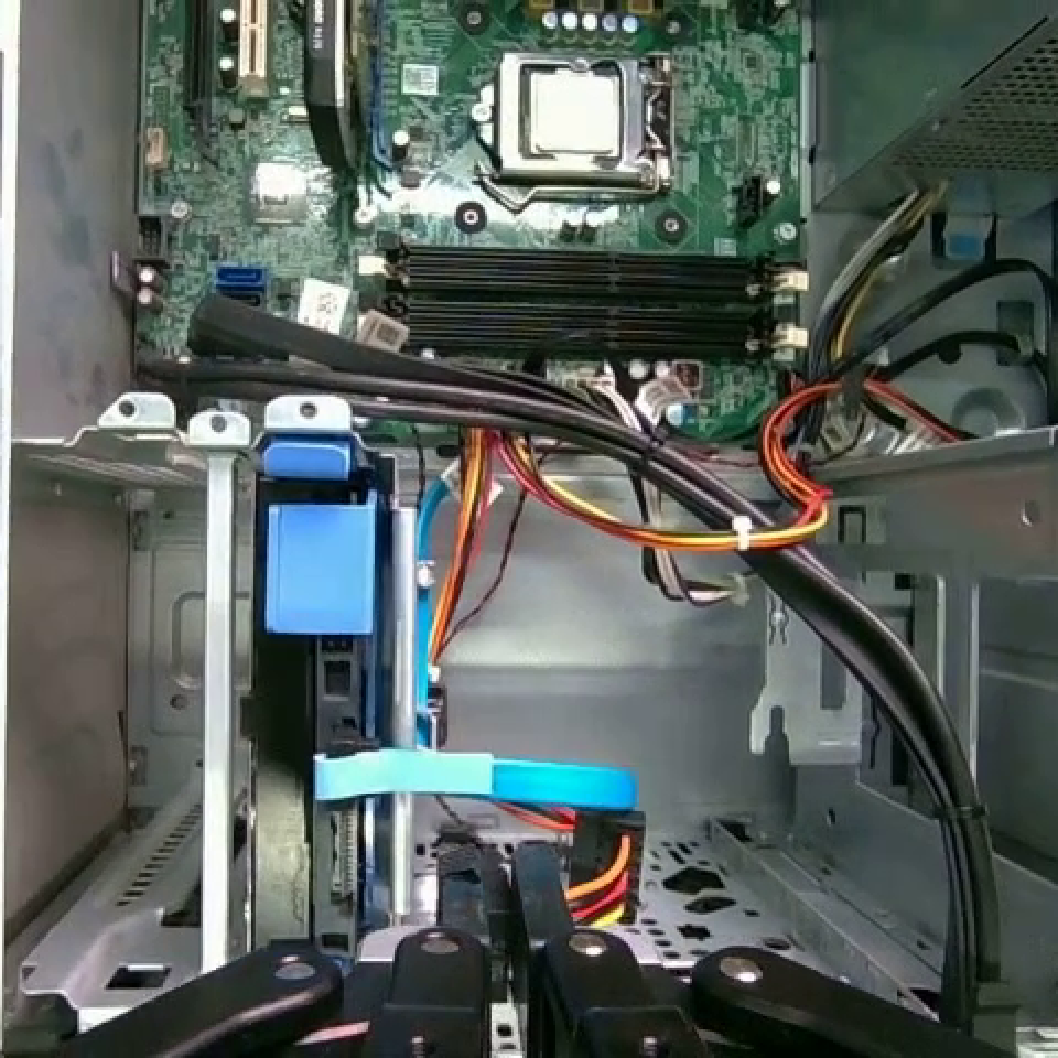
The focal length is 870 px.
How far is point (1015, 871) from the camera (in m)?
0.211
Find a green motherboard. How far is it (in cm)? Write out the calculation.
Position in the image: (236, 188)
Edges: (139, 177), (799, 177)
Size in pixels = 799 - 139 = 660 px
Physical size ≈ 24.6 cm
Depth = focal length * physical size / size in pixels = 870 * 24.6 / 660 = 32.4 cm
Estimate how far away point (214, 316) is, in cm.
25.9
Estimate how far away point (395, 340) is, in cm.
26.1
